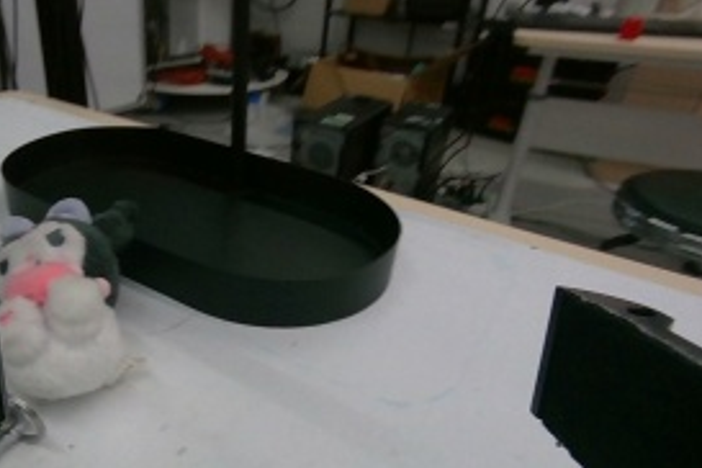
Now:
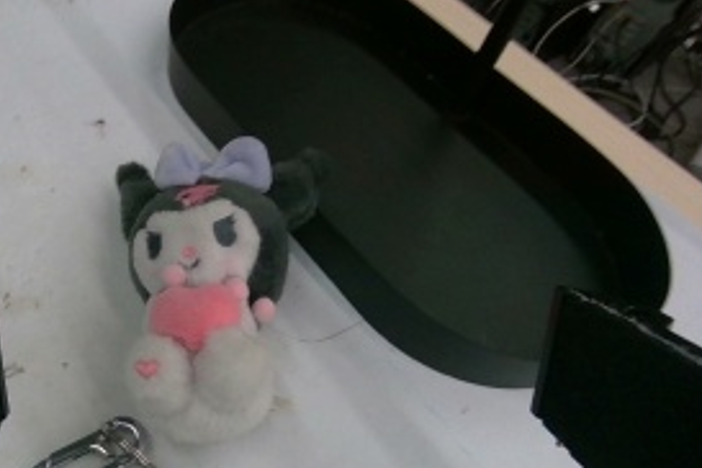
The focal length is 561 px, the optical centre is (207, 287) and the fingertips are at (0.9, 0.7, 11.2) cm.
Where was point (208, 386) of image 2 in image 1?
[56, 317]
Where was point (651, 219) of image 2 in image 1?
[383, 204]
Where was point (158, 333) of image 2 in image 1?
[10, 297]
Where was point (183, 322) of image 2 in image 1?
[30, 285]
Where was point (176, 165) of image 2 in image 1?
[15, 226]
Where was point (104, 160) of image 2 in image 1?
out of view
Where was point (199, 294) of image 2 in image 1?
[39, 269]
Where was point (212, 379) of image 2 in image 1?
[57, 308]
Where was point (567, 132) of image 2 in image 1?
[309, 174]
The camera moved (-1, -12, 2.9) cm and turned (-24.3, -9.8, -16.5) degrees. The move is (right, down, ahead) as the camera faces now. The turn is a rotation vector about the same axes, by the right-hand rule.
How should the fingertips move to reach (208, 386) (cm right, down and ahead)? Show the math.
Match in image 1: (56, 317)
Lens distortion: small
Without the rotation = (56, 317) rotated by (24.3, 9.8, 16.5) degrees = (181, 41)
Shift in y = 41 − 386 = -345 px
Pixels from centre = 41 − 287 = -246 px
Depth = (focal length × move down − pixels from centre × move ahead) / shift = (561 × (-12) − (-246) × 2.9) / (-345) = (-6732 − (-713.4)) / (-345) = -6018.6 / (-345) = 17.4 cm
Right of the camera = (x − centre x) × depth / focal length = (208 − 207) × 17.4 / 561 = 0.0 cm
Down from the camera = (y − centre y) × depth / focal length = (386 − 287) × 17.4 / 561 = 3.1 cm
From the fingertips = (right, down, depth) − fingertips = (0.0, 3.1, 17.4) − (0.9, 0.7, 11.2) = (-0.9, 2.4, 6.2) cm
Would the fingertips close on that exact spot? no
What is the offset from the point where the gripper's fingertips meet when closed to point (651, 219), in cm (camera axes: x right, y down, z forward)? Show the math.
Match in image 1: (383, 204)
Lens distortion: small
Without the rotation = (383, 204) rotated by (24.3, 9.8, 16.5) degrees = (595, -1)
Shift in y = -1 − 219 = -220 px
Pixels from centre = -1 − 287 = -288 px
Depth = (focal length × move down − pixels from centre × move ahead) / shift = (561 × (-12) − (-288) × 2.9) / (-220) = (-6732 − (-835.2)) / (-220) = -5896.8 / (-220) = 26.8 cm
Right of the camera ≈ 21.5 cm
Down from the camera ≈ -3.3 cm
From the fingertips = (right, down, depth) − fingertips = (21.5, -3.3, 26.8) − (0.9, 0.7, 11.2) = (20.6, -4.0, 15.6) cm
Would the fingertips close on that exact spot? no
